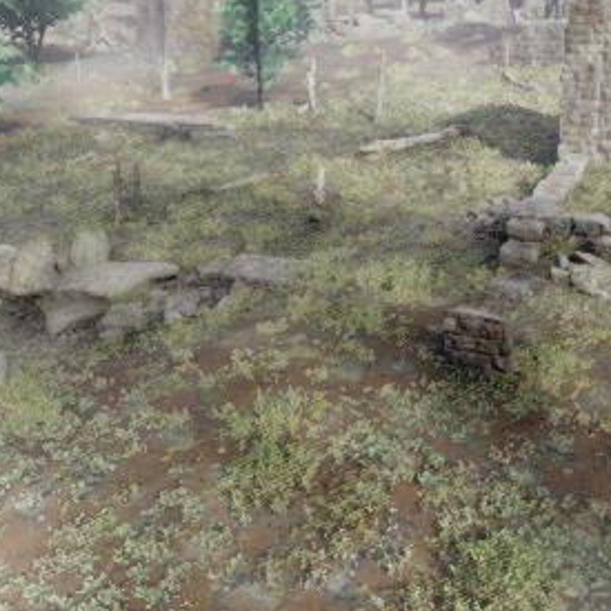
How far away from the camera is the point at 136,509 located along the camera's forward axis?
1151 cm

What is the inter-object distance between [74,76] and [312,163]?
154 ft

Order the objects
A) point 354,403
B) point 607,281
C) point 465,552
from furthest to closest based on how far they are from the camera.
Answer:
point 607,281 > point 354,403 > point 465,552

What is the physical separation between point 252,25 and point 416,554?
39.9m

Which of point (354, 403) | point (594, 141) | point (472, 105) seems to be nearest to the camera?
point (354, 403)

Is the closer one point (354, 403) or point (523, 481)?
point (523, 481)

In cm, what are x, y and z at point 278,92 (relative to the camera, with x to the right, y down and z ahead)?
(-183, -1559, 5045)

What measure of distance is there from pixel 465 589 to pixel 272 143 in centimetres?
2995

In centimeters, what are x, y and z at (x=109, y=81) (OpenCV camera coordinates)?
(-1625, -1901, 5905)

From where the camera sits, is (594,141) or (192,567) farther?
(594,141)

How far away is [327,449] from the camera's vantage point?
492 inches

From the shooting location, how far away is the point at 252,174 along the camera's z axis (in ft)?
102

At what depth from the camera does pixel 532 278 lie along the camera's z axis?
16.4m

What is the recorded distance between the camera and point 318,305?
1670cm

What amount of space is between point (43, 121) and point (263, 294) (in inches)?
1609

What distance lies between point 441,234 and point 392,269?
8.85 ft

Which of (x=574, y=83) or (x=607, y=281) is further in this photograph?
(x=574, y=83)

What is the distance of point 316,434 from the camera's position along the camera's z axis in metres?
12.9

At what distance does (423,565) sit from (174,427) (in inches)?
198

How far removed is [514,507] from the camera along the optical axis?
11102 millimetres

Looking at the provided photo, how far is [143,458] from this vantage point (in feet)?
40.9

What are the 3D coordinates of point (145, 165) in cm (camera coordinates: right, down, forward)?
(-801, -722, 3597)

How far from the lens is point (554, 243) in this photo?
17.9 m
